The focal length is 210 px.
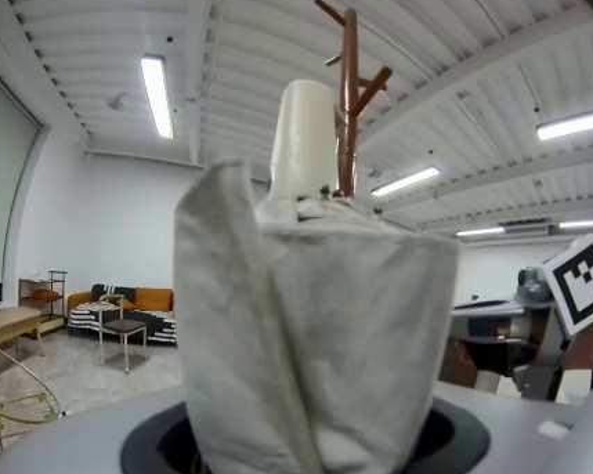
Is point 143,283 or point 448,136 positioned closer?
point 448,136

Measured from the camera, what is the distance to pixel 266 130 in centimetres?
255.5

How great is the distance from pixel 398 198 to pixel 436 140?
1.789 m

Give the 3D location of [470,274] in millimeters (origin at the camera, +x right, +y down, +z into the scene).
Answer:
(4557, 806, 4416)

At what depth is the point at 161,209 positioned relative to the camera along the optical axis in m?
2.826

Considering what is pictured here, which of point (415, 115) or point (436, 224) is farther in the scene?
point (436, 224)

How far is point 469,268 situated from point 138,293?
23.058 ft

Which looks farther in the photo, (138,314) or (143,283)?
(143,283)

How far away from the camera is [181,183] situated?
3.027 metres

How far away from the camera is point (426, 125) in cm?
196.0

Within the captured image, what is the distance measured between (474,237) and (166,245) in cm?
652.6

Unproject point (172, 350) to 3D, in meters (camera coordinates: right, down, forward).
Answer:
(-1.476, 1.266, 1.989)

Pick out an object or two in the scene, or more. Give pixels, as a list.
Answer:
- folded umbrella (307, 353)

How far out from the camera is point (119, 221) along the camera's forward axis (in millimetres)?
2511

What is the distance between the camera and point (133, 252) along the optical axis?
100.06 inches

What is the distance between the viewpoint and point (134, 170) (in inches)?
107.56

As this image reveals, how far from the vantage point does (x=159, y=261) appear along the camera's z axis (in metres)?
2.697

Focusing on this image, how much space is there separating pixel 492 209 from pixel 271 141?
4329 mm
